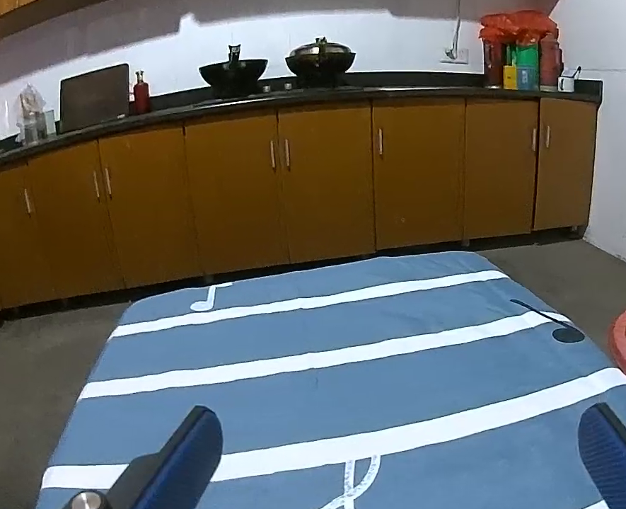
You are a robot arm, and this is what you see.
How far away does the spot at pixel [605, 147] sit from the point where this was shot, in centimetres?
Roughly 177.0 cm from the viewpoint.
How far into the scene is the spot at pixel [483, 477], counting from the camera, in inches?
Around 10.4 in.
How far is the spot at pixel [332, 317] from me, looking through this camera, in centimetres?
Depth: 52.3 cm.
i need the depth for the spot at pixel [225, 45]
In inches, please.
Close to 81.3 in.
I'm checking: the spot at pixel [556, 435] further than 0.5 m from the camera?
Nope.
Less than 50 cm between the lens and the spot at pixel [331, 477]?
Yep.
